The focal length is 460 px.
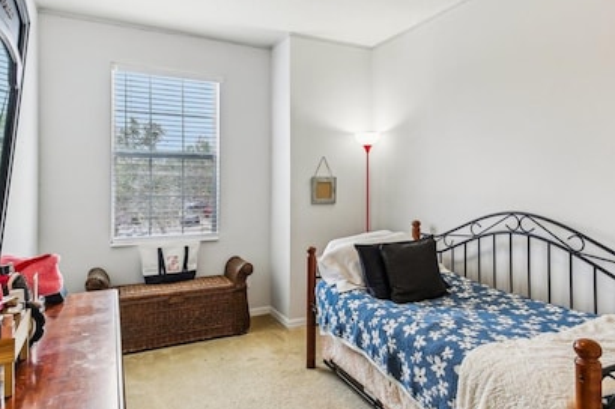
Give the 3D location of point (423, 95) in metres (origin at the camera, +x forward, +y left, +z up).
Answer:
(3.70, -0.97, 0.91)

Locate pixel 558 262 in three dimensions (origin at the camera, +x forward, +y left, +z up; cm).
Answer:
(262, -149, -34)

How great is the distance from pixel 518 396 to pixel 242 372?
7.02ft

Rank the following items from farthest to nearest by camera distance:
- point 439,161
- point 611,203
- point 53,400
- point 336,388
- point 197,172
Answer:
point 197,172, point 439,161, point 336,388, point 611,203, point 53,400

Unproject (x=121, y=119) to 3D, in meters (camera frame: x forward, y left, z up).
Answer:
(3.97, 1.57, 0.73)

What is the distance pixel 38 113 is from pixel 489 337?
3.58 metres

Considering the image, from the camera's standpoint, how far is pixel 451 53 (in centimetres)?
336

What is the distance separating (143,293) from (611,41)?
3558 mm

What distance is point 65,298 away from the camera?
7.12 feet

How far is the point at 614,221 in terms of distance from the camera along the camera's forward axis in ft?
7.54

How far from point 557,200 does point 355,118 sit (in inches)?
85.7

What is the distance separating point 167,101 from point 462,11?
2.59 m

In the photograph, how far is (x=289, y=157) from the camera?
161 inches

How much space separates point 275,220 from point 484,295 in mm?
2179

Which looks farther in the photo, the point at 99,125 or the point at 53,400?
the point at 99,125

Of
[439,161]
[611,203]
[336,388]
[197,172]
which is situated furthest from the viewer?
[197,172]

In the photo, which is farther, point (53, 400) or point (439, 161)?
point (439, 161)

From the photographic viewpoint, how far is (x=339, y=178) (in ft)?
14.1

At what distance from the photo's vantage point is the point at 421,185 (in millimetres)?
3759

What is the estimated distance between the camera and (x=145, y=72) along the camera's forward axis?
4004 mm

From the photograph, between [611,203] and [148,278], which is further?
[148,278]

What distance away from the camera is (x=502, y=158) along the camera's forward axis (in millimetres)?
2973

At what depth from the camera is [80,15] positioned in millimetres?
3732
